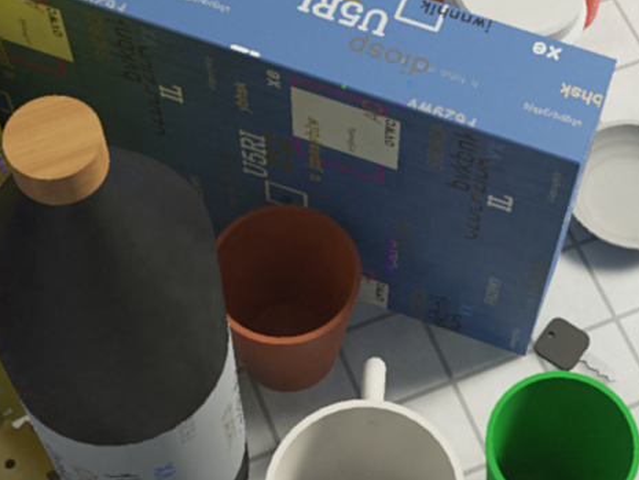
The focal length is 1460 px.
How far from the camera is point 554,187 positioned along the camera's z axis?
603mm

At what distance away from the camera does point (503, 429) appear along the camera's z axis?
2.156 ft

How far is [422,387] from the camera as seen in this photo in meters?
0.749

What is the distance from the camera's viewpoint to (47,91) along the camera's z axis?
2.302 ft

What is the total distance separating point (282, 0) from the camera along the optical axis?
24.36 inches

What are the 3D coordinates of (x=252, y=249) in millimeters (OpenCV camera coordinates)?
(-33, 5, 718)

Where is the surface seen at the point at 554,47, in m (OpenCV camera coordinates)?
(0.098, -0.081, 0.607)

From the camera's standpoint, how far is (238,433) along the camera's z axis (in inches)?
26.05

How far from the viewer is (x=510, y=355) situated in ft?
2.481

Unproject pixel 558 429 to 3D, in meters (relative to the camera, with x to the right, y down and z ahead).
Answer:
(0.112, 0.089, 0.680)

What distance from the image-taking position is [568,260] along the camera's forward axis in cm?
78.1

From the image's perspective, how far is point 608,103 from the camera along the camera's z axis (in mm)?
828
